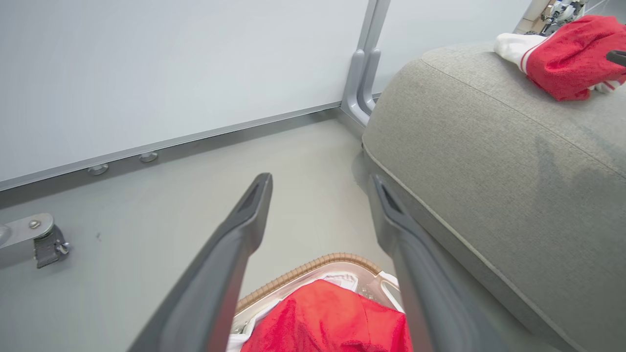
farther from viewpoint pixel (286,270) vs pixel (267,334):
pixel (286,270)
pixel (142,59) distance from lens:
39.3 centimetres
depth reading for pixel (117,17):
33.9 centimetres
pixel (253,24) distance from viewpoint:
46.0 centimetres
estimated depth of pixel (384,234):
8.6 centimetres
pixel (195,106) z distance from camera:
50.3 centimetres
